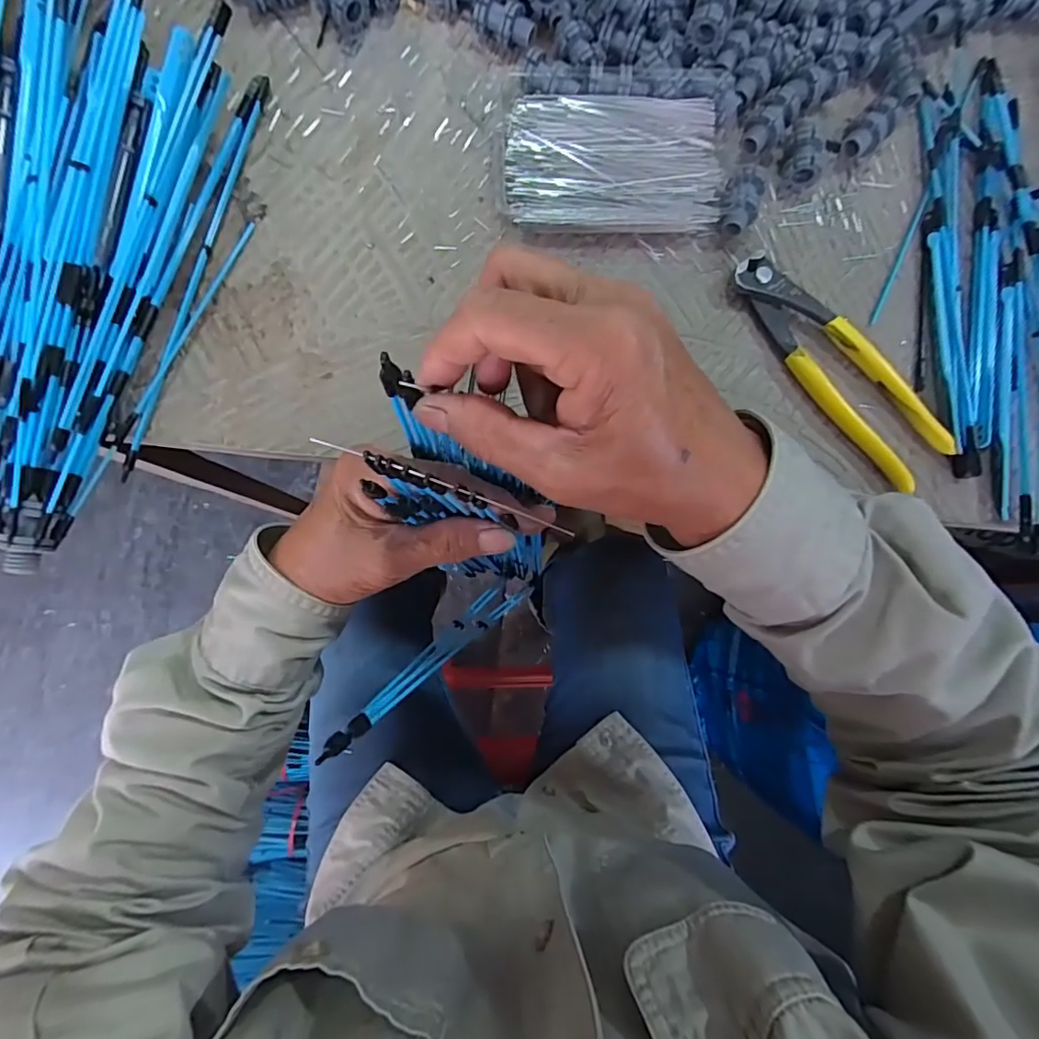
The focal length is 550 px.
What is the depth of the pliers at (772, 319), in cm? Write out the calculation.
Edge pixels: (731, 277), (916, 484)
True size parallel to the image plane ≈ 16.8 cm
Size in pixels = √((916 - 731)² + (484 - 277)²) = 278 px
Distance from the camera = focal length · true size / size in pixels = 550 · 16.8 / 278 = 33.2 cm
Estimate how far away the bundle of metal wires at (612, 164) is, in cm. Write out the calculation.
Edge pixels: (502, 165), (720, 165)
True size parallel to the image plane ≈ 13.5 cm
Size in pixels = 720 - 502 = 218 px
Distance from the camera = focal length · true size / size in pixels = 550 · 13.5 / 218 = 34.1 cm
